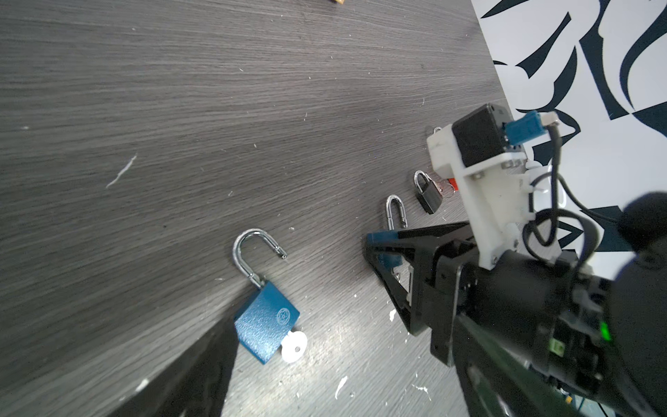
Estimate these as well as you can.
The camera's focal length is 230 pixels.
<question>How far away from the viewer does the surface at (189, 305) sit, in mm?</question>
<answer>The depth is 148 mm.</answer>
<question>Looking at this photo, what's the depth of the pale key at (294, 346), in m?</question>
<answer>It's 0.171 m away.</answer>
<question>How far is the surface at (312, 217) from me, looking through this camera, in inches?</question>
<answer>8.2 in, roughly.</answer>
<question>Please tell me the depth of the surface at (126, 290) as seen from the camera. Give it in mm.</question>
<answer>It's about 134 mm away.</answer>
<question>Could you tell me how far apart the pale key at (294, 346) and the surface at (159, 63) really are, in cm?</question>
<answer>About 21.4 cm, straight-line.</answer>
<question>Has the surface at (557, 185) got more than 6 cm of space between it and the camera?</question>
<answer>Yes</answer>
